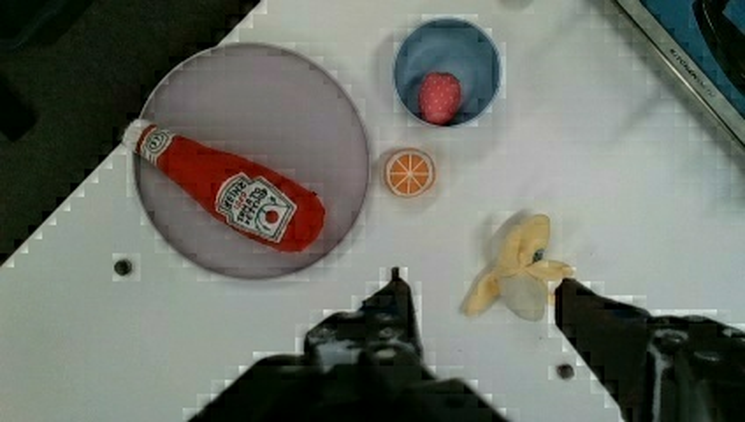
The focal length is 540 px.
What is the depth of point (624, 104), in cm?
60.5
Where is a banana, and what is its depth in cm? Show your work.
Position in the image: (520, 268)
Edges: (494, 257), (547, 294)
Size in pixels = √((547 − 494)² + (294 − 257)²) = 65 px
Physical size ≈ 6.7 cm
Depth = focal length × physical size / size in pixels = 540 × 6.7 / 65 = 55.7 cm
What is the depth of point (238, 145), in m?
0.585
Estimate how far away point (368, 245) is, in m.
0.594
